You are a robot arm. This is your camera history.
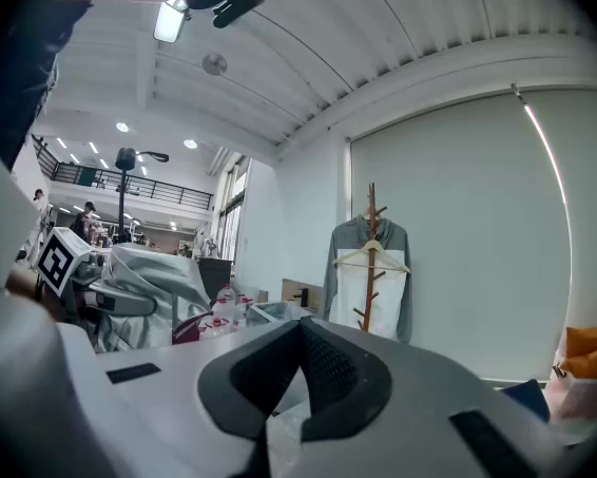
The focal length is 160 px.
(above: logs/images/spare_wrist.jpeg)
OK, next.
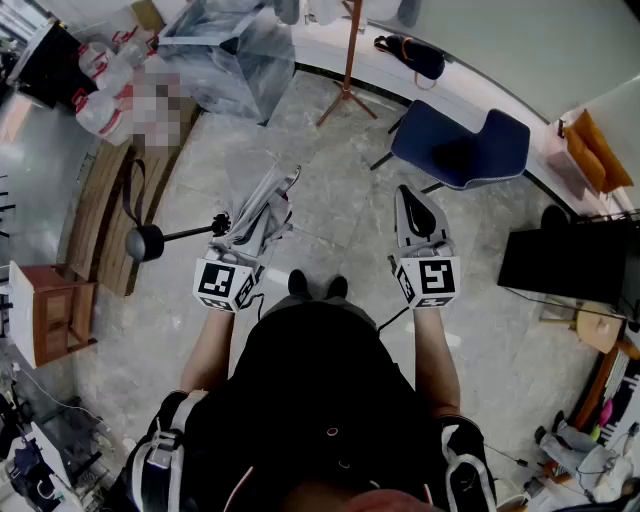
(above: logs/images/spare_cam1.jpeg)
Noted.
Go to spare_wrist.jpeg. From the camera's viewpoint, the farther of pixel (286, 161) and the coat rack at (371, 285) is pixel (286, 161).
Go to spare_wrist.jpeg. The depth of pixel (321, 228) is 151.5 centimetres.
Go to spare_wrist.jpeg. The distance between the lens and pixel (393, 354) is 6.1 centimetres.
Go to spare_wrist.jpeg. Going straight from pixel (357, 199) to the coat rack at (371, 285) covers 90.7 centimetres.
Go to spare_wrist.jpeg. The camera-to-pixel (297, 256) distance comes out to 170.6 centimetres.
